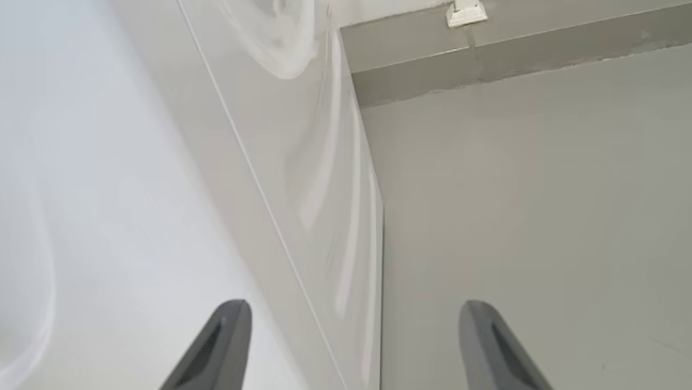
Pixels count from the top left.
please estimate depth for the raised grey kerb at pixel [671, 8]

The estimated depth of the raised grey kerb at pixel [671, 8] from the camera is 94.4 cm.

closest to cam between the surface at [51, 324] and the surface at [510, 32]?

Depth-wise, of the surface at [51, 324] and the surface at [510, 32], the nearer is the surface at [51, 324].

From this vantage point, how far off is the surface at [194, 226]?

From the viewpoint of this photo, the surface at [194, 226] is 23.0 cm away.

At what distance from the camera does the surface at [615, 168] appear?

The surface at [615, 168] has a depth from the camera of 73.7 cm.

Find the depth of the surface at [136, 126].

In this image, the depth of the surface at [136, 126] is roughly 20.3 cm.

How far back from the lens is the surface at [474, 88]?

The estimated depth of the surface at [474, 88] from the camera is 103.0 cm.

